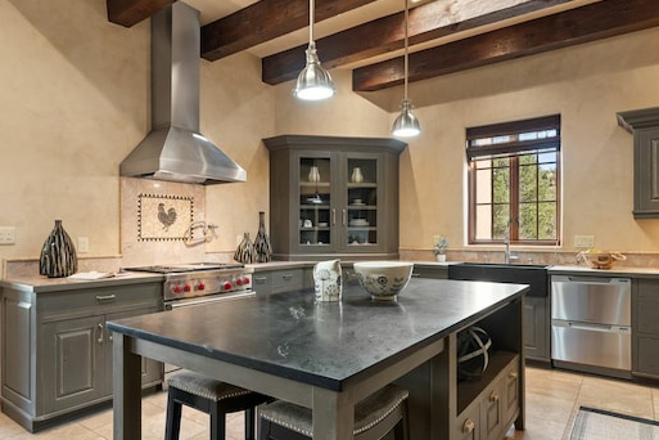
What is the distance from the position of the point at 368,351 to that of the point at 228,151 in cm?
370

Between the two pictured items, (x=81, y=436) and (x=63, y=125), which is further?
(x=63, y=125)

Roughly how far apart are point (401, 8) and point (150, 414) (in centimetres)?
377

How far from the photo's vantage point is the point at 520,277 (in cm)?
392

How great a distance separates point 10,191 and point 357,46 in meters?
3.09

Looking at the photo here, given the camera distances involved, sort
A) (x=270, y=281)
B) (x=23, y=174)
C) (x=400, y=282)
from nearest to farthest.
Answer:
1. (x=400, y=282)
2. (x=23, y=174)
3. (x=270, y=281)

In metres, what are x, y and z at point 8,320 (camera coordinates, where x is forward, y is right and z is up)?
(2.85, -2.13, -0.67)

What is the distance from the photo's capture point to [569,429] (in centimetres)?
264

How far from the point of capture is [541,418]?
279cm

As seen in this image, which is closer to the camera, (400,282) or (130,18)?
(400,282)

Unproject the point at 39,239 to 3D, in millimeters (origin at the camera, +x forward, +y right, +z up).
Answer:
(3086, -2072, -143)

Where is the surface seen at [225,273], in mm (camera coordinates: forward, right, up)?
(3618, -871, -447)

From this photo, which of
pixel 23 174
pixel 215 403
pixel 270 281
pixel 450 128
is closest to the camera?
pixel 215 403

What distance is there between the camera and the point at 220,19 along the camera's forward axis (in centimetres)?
409

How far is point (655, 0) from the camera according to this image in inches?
140

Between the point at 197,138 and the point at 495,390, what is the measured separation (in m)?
3.00

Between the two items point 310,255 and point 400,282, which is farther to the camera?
point 310,255

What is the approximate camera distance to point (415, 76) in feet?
15.8

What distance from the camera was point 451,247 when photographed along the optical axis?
4884 millimetres

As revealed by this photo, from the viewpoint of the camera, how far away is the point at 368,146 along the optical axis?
4950 mm

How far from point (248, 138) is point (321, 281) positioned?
3.14 meters

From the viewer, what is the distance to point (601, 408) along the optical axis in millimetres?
2959

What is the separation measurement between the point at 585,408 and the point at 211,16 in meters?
4.41
